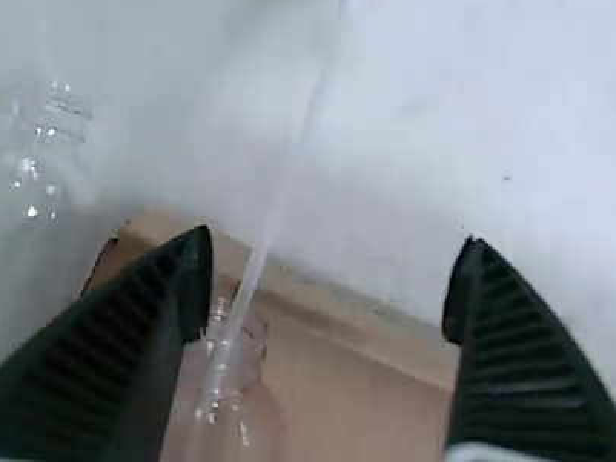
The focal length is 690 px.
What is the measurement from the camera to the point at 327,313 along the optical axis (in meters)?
0.182

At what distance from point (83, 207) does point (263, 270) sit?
0.053 m

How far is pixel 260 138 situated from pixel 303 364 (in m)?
0.066

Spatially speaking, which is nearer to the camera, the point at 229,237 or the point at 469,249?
the point at 469,249

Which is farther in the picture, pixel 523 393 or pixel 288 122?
pixel 288 122

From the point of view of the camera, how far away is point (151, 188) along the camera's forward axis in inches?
7.49

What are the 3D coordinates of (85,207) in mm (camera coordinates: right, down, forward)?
(-62, -6, 189)

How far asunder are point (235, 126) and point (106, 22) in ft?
0.152

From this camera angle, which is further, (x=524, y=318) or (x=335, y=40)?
(x=335, y=40)

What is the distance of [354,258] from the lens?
0.196 meters

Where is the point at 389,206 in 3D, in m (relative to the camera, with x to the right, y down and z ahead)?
(0.023, -0.007, 0.196)

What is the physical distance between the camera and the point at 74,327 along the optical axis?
10.3 centimetres

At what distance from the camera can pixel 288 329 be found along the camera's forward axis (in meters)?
0.200

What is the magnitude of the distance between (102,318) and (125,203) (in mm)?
87

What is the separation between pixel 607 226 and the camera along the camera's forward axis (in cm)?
20.1

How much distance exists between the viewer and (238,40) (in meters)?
0.189

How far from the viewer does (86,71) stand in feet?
0.611
